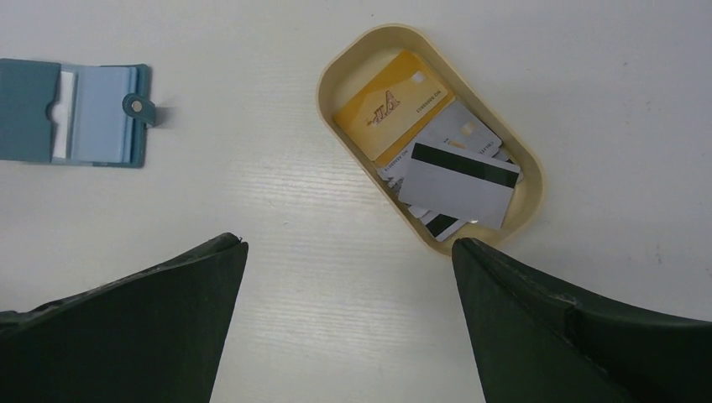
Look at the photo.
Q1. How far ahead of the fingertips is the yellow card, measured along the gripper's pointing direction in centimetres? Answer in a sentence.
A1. Moving straight along its axis, the tool tip reaches the level of the yellow card after 16.7 cm.

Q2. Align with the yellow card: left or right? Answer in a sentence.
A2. To center on the yellow card, the arm must translate right.

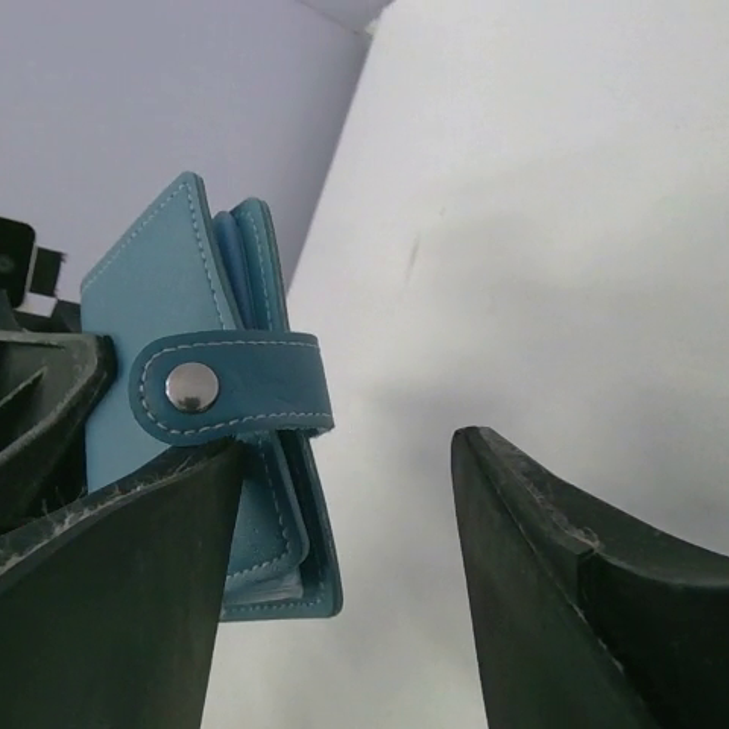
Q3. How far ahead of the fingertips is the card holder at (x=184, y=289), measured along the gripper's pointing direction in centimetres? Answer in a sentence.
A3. Moving straight along its axis, the tool tip reaches the level of the card holder at (x=184, y=289) after 3.5 cm.

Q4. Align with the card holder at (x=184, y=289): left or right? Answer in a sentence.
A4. To center on the card holder at (x=184, y=289), the arm must translate left.

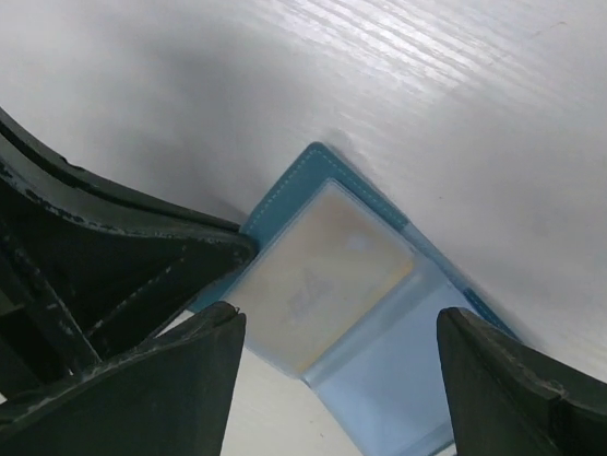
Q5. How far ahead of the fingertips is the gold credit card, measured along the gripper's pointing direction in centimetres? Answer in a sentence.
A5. Moving straight along its axis, the tool tip reaches the level of the gold credit card after 6.0 cm.

